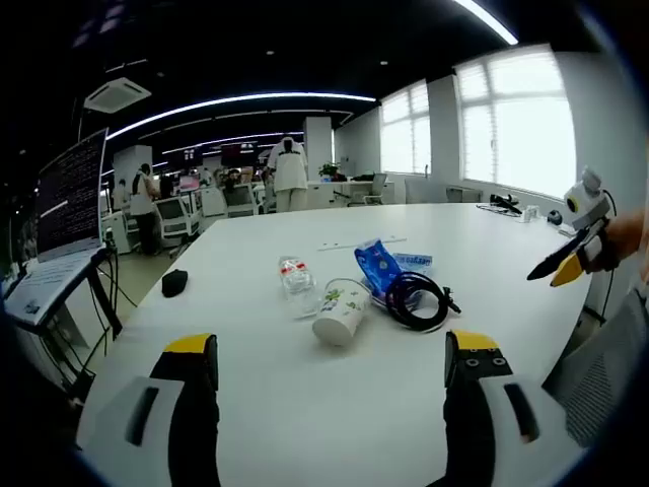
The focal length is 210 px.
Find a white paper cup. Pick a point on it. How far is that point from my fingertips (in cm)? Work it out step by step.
Where the fingertips would meet: at (326, 323), depth: about 12.4 cm
White paper cup: at (341, 311), depth: about 25.6 cm
Forward = object depth - fingertip depth = 25.6 - 12.4 = 13.2 cm
Right of the fingertips: about 1.5 cm
Down from the fingertips: about 3.7 cm
Distance = sqrt(forward^2 + right^2 + down^2) = sqrt(13.2^2 + 1.5^2 + 3.7^2) = 13.8 cm
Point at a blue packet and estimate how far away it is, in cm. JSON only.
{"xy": [380, 265], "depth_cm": 38.6}
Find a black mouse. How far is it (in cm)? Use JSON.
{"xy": [174, 282], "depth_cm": 37.5}
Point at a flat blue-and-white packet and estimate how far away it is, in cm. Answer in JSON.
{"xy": [415, 261], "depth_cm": 46.6}
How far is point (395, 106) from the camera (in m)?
3.765
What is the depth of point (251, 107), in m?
4.220
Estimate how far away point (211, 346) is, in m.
0.087
